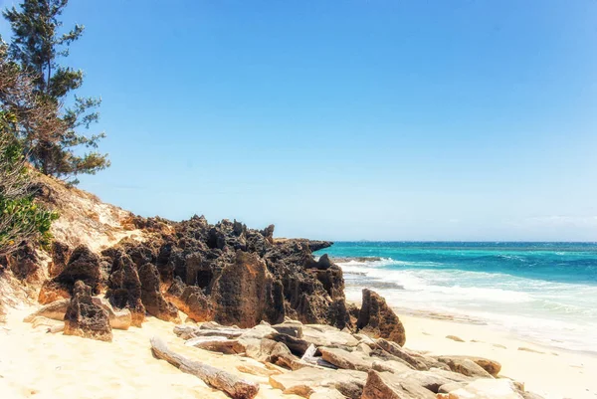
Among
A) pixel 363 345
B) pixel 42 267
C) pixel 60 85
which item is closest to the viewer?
pixel 363 345

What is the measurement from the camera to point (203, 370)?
546 cm

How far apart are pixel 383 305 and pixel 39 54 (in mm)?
16115

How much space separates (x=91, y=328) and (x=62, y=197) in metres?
9.98

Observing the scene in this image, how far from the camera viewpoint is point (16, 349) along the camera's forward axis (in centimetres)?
528

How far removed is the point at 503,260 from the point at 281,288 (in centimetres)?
5225

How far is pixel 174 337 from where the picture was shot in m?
7.70

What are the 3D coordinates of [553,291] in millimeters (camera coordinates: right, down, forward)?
(14284, 5123, 23625)

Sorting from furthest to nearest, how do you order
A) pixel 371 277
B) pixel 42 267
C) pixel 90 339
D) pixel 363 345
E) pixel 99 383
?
pixel 371 277 > pixel 42 267 > pixel 363 345 > pixel 90 339 > pixel 99 383

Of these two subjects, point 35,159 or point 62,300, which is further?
point 35,159

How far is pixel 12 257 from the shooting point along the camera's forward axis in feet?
29.0

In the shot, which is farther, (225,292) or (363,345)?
(225,292)

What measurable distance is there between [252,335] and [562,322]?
12.4 metres

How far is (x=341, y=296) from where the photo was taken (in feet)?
39.9

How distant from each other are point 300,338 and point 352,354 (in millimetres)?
1054

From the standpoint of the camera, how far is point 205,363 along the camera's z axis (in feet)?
19.4

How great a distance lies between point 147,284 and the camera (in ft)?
29.2

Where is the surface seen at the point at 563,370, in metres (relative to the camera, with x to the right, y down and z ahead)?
(6.02, 3.88, 9.58)

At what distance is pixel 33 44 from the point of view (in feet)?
54.4

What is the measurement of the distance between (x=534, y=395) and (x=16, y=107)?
1333cm

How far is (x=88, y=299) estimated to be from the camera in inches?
254

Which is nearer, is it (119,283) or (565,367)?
(119,283)

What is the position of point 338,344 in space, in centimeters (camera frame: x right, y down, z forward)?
(72, 261, 759)
